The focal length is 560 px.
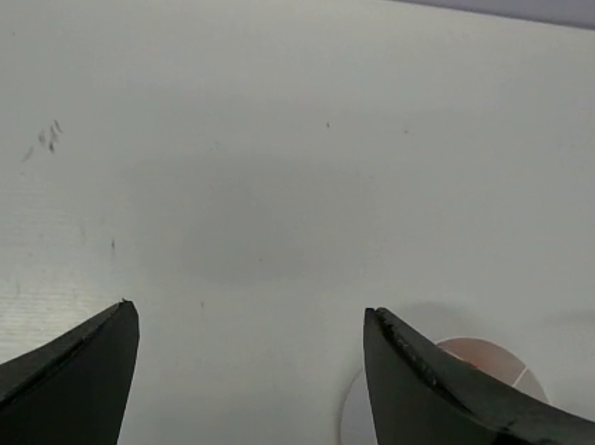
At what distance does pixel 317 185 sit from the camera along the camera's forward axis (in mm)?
508

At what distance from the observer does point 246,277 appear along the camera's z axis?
1.529ft

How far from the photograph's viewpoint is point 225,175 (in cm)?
48.4

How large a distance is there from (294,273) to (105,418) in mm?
364

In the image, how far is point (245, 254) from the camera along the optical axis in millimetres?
471

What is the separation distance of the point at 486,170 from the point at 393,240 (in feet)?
0.442

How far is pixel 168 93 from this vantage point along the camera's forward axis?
19.20 inches

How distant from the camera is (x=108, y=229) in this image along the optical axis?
44.2cm

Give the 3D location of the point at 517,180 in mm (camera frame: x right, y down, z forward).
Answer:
(225, -43, 579)

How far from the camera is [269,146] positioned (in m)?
0.504

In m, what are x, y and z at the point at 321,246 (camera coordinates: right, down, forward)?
(0.021, 0.022, 0.494)

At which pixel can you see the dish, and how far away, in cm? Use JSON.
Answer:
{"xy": [355, 424], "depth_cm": 45.2}

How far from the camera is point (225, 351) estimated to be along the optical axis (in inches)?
17.52

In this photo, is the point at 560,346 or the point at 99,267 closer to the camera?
the point at 99,267

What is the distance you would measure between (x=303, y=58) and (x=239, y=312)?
0.252m

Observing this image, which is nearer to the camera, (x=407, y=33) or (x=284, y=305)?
(x=284, y=305)

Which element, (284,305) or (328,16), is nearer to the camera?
(284,305)

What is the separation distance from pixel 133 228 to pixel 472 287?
31.7cm
